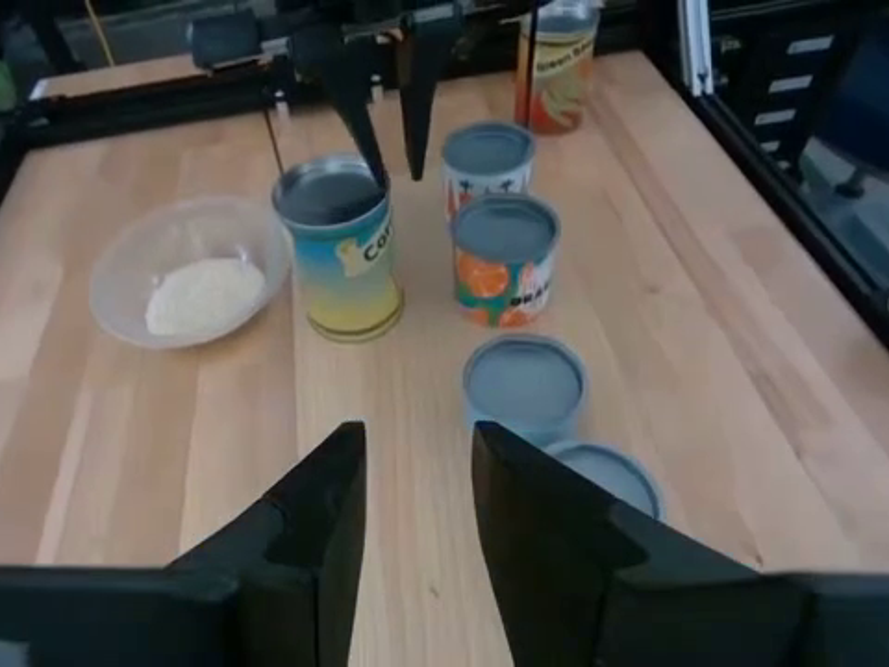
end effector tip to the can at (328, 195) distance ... 25.1 cm
